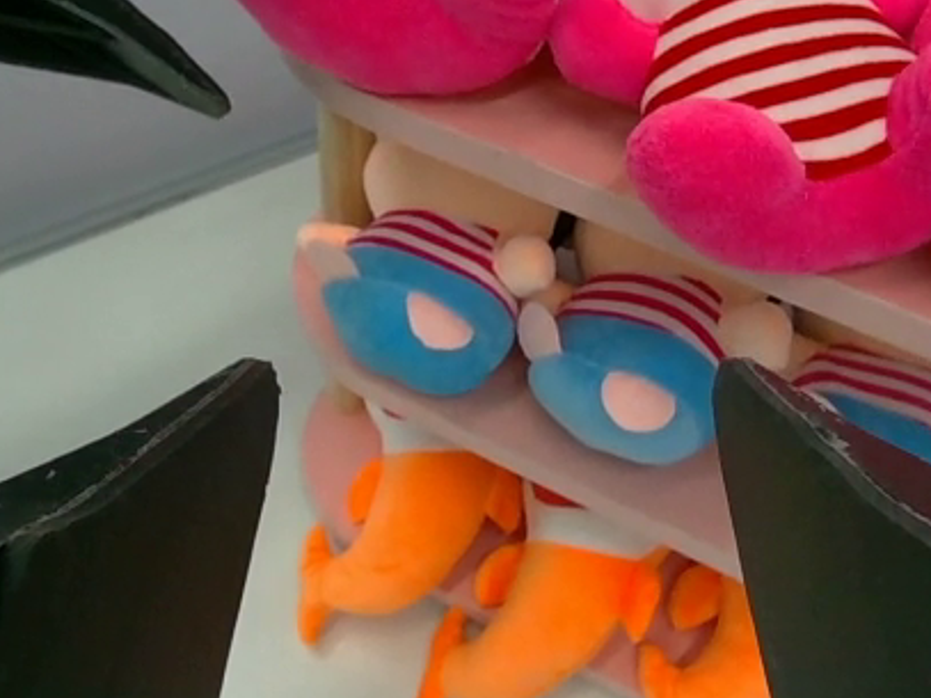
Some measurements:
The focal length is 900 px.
- Give the straight-line distance between the orange fish-like stuffed toy @ (422,500) and the tool tip.
- Around 379 mm.
- Report the distance the striped toy @ (742,1) lies ahead of the fingertips along the gripper's heading.
- Around 142 mm.
- What left-right shift would put the TCP in line with the striped toy @ (742,1)?
- Right: 69 mm.
